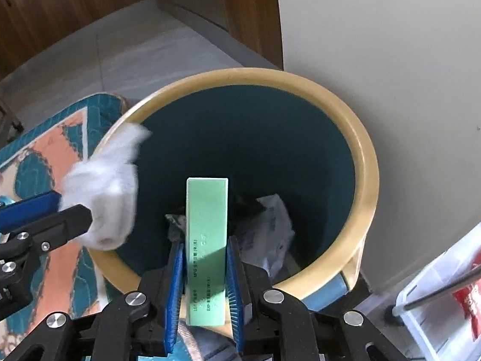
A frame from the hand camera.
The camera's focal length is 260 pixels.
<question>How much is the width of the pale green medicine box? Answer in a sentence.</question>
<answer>In reality, the pale green medicine box is 17 mm wide.</answer>
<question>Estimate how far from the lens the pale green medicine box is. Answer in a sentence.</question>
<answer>Along the camera's viewing axis, the pale green medicine box is 111 mm out.</answer>
